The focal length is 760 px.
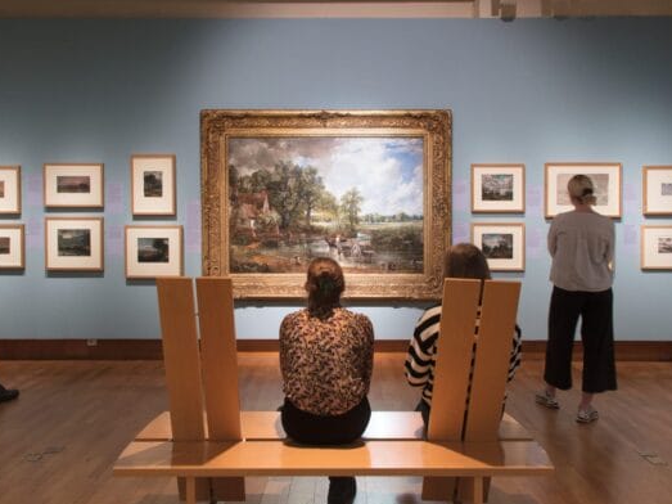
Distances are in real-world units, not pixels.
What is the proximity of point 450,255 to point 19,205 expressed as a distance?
8.10 meters

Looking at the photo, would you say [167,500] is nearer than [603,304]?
Yes

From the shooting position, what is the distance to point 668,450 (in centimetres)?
640

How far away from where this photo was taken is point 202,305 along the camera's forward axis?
13.8ft

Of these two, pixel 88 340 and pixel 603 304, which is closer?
pixel 603 304

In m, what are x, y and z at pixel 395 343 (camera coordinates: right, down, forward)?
(0.85, 1.33, 11.01)

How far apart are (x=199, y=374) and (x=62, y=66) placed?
8.08 metres

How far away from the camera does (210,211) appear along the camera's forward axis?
10.9 metres

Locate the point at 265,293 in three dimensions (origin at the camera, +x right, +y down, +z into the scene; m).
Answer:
(-1.01, 0.60, 10.91)

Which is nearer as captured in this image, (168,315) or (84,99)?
(168,315)

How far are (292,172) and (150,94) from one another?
2327 millimetres

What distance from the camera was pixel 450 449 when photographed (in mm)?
4360

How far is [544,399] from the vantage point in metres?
8.01

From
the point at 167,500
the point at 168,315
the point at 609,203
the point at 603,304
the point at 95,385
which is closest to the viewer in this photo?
the point at 168,315

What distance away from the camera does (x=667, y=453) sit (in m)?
6.33

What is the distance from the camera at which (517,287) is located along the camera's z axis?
4.12m

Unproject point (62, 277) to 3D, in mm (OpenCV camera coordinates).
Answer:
(-3964, 363, 11012)

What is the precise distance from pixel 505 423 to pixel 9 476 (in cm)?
370

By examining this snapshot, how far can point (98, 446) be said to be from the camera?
21.5 ft

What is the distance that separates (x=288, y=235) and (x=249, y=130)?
5.26ft

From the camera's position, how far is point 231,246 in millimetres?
10969

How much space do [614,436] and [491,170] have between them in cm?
493

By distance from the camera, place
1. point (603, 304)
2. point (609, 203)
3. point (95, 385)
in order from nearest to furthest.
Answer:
point (603, 304) < point (95, 385) < point (609, 203)
